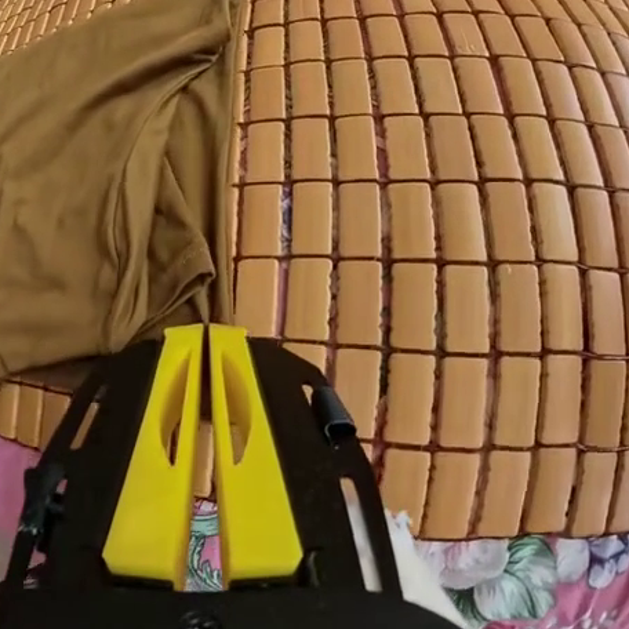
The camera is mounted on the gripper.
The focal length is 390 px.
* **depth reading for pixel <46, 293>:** 0.20m
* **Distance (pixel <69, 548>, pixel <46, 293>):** 0.20m
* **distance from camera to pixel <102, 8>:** 0.26m
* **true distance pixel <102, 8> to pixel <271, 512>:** 0.41m
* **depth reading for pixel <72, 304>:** 0.19m
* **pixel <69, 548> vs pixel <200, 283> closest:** pixel <69, 548>
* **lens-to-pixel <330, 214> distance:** 0.18m
